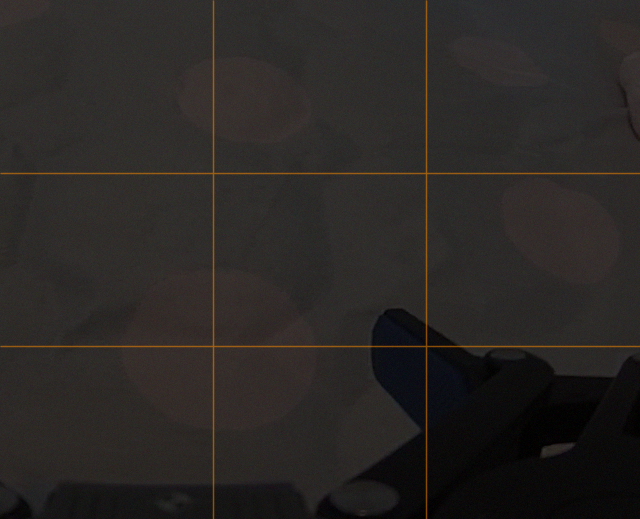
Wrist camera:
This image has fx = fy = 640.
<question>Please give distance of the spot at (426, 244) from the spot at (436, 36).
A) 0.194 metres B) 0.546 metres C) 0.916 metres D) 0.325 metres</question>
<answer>A) 0.194 metres</answer>
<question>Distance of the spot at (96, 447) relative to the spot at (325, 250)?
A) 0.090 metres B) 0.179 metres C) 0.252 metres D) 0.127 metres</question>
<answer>D) 0.127 metres</answer>
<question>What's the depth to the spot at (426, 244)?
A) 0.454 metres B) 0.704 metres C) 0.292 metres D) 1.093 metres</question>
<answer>C) 0.292 metres</answer>
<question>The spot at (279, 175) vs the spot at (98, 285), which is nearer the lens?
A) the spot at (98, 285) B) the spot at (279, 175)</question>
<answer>A) the spot at (98, 285)</answer>
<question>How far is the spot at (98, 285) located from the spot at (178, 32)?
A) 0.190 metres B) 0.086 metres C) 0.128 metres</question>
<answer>A) 0.190 metres</answer>
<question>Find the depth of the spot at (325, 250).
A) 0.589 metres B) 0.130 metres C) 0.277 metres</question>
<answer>C) 0.277 metres</answer>
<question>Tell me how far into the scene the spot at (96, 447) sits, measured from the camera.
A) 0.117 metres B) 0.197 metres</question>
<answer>B) 0.197 metres</answer>
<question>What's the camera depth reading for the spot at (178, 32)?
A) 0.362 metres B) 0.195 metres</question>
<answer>A) 0.362 metres</answer>
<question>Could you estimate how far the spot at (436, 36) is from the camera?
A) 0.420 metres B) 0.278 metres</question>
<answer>A) 0.420 metres</answer>
